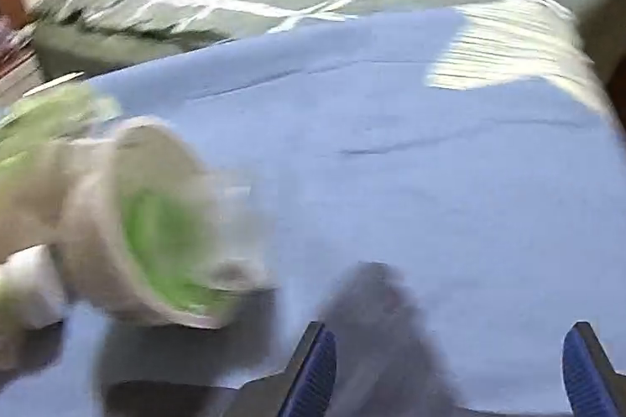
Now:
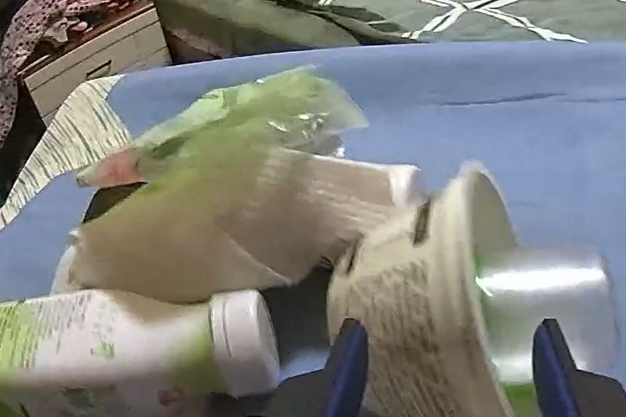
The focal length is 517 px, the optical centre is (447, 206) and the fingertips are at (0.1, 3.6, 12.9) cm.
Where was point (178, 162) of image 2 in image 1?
out of view
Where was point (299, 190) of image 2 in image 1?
[63, 168]
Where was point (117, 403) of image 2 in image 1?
out of view
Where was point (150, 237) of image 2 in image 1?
out of view
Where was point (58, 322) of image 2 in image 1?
out of view
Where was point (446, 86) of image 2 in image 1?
[211, 79]
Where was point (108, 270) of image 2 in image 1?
out of view
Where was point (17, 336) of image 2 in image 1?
out of view
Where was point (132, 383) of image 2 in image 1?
out of view
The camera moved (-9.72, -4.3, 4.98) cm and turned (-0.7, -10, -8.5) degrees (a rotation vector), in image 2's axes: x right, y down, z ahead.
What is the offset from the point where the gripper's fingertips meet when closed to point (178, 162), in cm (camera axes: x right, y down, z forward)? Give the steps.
Same point in image 1: out of view, so can't triangulate
Depth by eye ≈ 17.7 cm
Right of the camera ≈ -10.2 cm
Down from the camera ≈ -1.7 cm
Offset = (right, down, depth) - fingertips = (-10.2, -1.7, 17.7) - (0.1, 3.6, 12.9) = (-10.3, -5.3, 4.8) cm
Between the fingers? no
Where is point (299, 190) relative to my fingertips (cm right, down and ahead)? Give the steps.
Same point in image 1: (63, 168)
Lens distortion: too large to triangulate
Depth by eye ≈ 19.5 cm
Right of the camera = (x - centre x) * depth / focal length = (299 - 447) * 19.5 / 517 = -5.6 cm
Down from the camera = (y - centre y) * depth / focal length = (190 - 206) * 19.5 / 517 = -0.6 cm
Offset = (right, down, depth) - fingertips = (-5.6, -0.6, 19.5) - (0.1, 3.6, 12.9) = (-5.7, -4.2, 6.6) cm
Between the fingers? no
